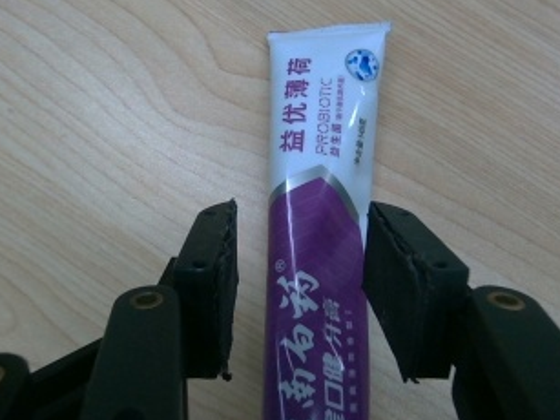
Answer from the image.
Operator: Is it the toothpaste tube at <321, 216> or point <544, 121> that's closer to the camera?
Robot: the toothpaste tube at <321, 216>
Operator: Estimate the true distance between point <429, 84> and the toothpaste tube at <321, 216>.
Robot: 7.7 centimetres
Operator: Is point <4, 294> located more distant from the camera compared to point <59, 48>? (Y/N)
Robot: N
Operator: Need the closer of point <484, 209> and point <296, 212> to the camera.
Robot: point <296, 212>
